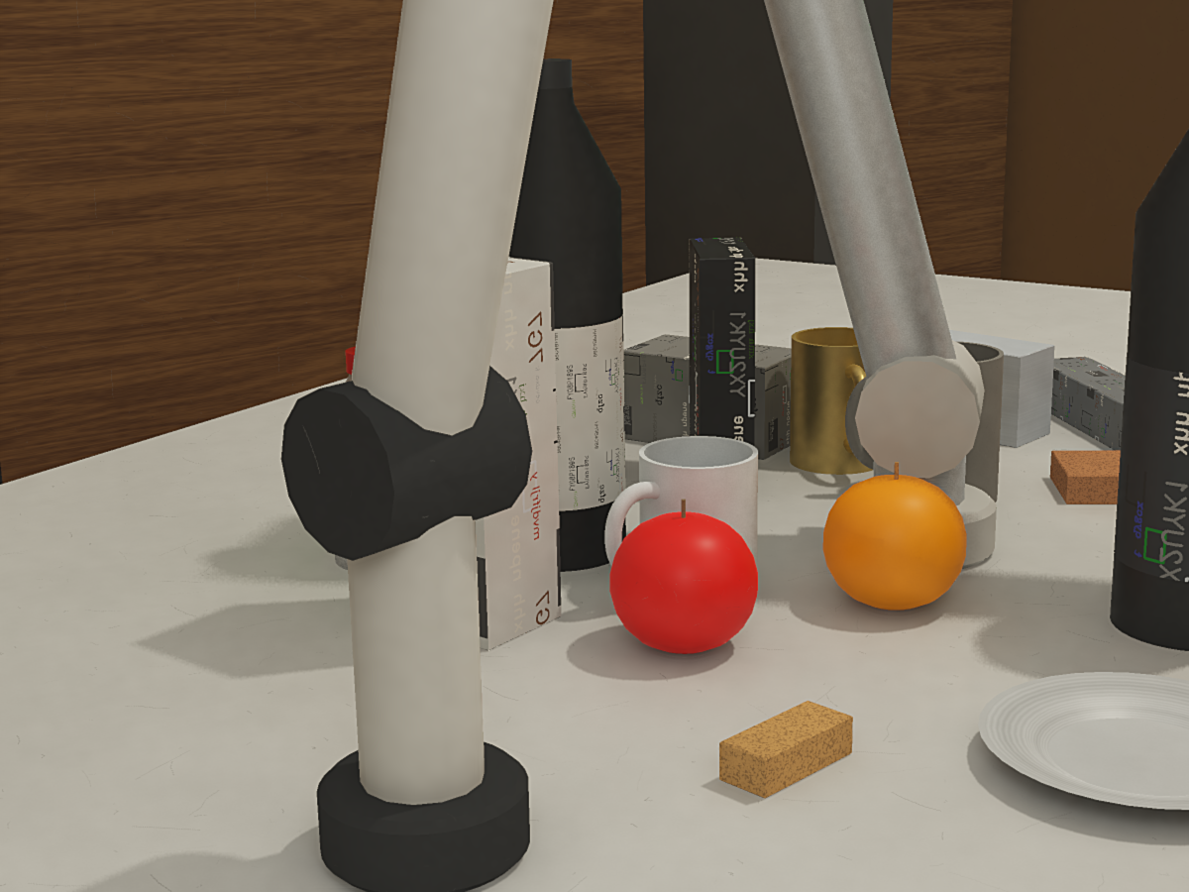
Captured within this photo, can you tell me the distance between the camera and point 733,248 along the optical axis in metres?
1.242

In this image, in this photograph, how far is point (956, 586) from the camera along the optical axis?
1.081 meters

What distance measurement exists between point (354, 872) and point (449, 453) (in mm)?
183

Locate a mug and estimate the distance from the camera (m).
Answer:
(823,399), 1.299 m

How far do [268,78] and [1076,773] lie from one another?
3260 millimetres

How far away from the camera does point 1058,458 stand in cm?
126.6

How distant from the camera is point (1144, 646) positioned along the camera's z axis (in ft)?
3.226

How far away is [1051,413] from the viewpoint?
1.463 m

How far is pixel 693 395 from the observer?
1286mm

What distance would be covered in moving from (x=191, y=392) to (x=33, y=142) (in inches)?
24.76

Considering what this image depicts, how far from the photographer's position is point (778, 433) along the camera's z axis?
4.479 ft

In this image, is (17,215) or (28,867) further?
(17,215)

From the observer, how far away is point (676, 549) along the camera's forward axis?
0.952m

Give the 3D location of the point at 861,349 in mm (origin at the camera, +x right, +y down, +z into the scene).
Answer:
(166, -60, 1109)

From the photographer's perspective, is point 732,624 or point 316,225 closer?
point 732,624

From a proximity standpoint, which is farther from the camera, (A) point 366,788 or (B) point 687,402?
(B) point 687,402

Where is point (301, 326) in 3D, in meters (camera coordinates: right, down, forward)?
(-0.653, -0.266, 3.980)

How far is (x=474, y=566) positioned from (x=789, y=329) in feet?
3.640
